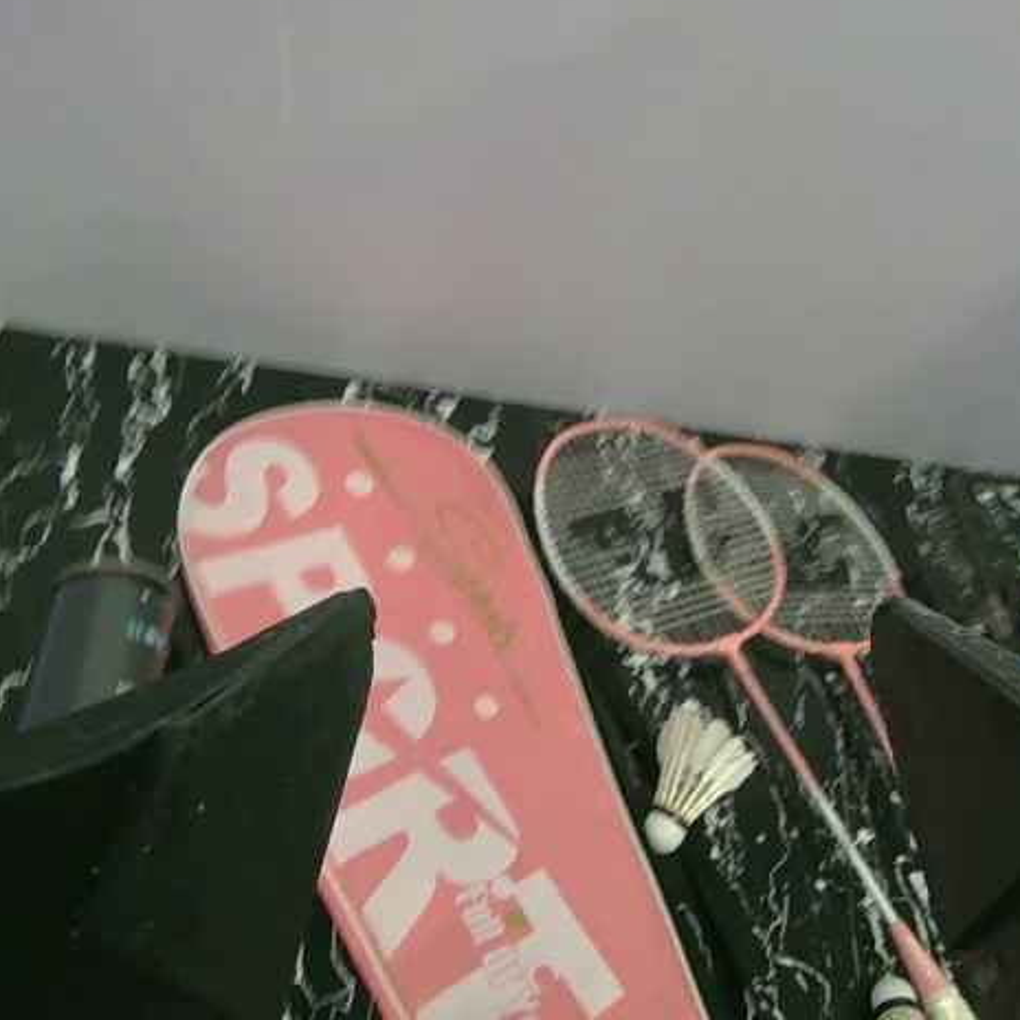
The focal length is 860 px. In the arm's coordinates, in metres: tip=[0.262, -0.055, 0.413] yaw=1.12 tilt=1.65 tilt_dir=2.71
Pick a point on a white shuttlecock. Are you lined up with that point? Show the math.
White shuttlecock: at (704, 761)
Where the gripper would land, going straight down: below the image
Gap right in the image ≈ 0.173 m
Gap up in the image ≈ 0.187 m
Image right, in the arm's axes = (cos(yaw), sin(yaw)) = (cos(1.12), sin(1.12)) = (0.436, 0.900)
Image up, in the arm's axes = (-sin(yaw), cos(yaw)) = (-0.900, 0.436)
Move = gap right × image right + gap up × image up = 0.173 × (0.436, 0.900) + 0.187 × (-0.900, 0.436) = (-0.093, 0.237) m
Target = tip + move = (0.262, -0.055) + (-0.093, 0.237) = (0.169, 0.182) m
Distance to move = √((-0.093)² + 0.237²) = 0.255 m
Lined up (within 0.02 m)? 0.255 ≥ 0.02, so no
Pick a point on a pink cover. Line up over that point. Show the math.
Pink cover: at (489, 889)
Where the gripper would land, going straight down: below the image
Gap right in the image ≈ 0.043 m
Gap up in the image ≈ 0.096 m
Image right, in the arm's axes = (cos(yaw), sin(yaw)) = (cos(1.12), sin(1.12)) = (0.436, 0.900)
Image up, in the arm's axes = (-sin(yaw), cos(yaw)) = (-0.900, 0.436)
Move = gap right × image right + gap up × image up = 0.043 × (0.436, 0.900) + 0.096 × (-0.900, 0.436) = (-0.068, 0.081) m
Target = tip + move = (0.262, -0.055) + (-0.068, 0.081) = (0.194, 0.026) m
Distance to move = √((-0.068)² + 0.081²) = 0.106 m
Lined up already (within 0.02 m)? 0.106 ≥ 0.02, so no
